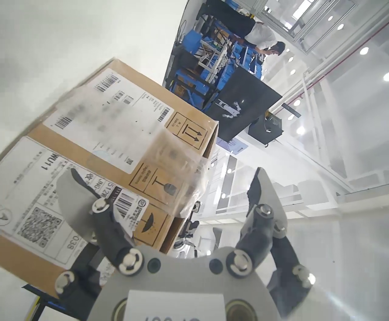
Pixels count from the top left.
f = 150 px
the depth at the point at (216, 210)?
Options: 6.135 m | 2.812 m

6.135 m

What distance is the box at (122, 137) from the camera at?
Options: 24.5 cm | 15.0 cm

15.0 cm

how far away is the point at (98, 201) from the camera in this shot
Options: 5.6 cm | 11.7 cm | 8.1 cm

8.1 cm

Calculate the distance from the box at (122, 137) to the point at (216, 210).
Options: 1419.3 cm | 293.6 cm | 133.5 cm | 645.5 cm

645.5 cm

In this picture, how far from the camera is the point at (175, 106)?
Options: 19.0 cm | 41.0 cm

19.0 cm

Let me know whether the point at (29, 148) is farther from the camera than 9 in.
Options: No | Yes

No

